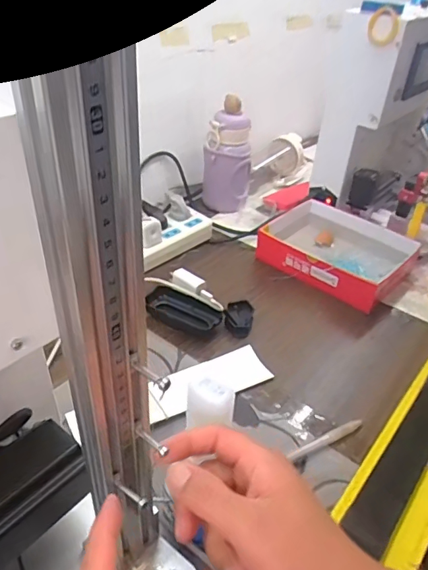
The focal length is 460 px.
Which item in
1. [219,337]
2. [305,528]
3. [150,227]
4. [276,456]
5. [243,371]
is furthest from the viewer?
[150,227]

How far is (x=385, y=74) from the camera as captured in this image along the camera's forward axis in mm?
714

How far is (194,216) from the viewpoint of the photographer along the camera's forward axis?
80.9 cm

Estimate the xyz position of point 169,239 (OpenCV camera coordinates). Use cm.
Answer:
(-7.2, -7.3, 75.6)

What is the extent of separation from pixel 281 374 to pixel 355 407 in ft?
0.31

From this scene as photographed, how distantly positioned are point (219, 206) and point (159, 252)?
20.8 centimetres

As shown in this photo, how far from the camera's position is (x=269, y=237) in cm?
74.8

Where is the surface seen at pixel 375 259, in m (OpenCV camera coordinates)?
(0.272, -0.042, 0.787)

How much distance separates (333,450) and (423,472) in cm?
9.0

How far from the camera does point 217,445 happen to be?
11.68 inches

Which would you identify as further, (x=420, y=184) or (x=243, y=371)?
(x=420, y=184)

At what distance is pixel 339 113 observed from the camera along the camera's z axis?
0.79 metres

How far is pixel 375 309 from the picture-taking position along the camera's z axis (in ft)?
2.29

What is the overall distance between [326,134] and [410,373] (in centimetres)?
44.7

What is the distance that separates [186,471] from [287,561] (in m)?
0.07

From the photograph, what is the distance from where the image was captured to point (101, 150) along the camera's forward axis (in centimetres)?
17.4

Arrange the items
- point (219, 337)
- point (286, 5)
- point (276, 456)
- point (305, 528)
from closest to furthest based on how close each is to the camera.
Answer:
point (305, 528) < point (276, 456) < point (219, 337) < point (286, 5)

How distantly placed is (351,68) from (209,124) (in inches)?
9.78

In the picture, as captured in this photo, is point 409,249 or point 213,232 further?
point 213,232

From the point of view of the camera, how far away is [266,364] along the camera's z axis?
591 mm

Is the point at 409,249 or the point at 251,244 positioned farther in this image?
the point at 251,244

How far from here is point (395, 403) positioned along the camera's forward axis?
1.820ft

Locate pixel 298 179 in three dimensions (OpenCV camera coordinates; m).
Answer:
(0.185, -0.231, 1.032)
